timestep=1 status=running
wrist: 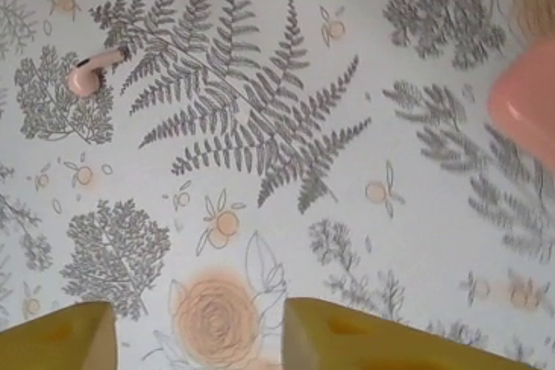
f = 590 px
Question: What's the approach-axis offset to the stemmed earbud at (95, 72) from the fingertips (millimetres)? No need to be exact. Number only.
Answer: 219

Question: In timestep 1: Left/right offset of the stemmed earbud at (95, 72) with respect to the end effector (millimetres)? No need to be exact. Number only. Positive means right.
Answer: -51

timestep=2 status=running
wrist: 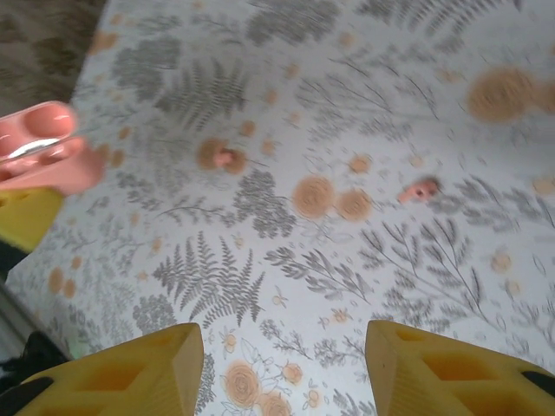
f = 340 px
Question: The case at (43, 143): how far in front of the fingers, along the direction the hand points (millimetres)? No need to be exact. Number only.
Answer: 127

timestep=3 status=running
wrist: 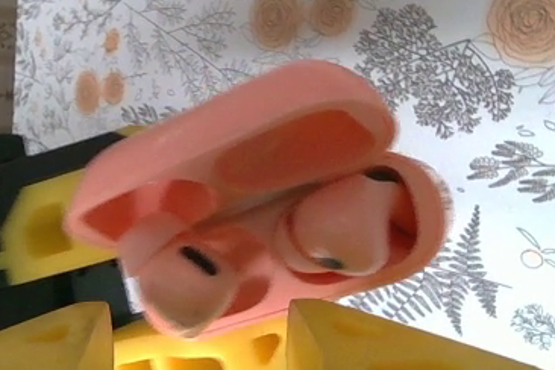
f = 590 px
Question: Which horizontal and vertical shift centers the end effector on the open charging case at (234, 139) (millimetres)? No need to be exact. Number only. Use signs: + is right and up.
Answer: (+5, +30)

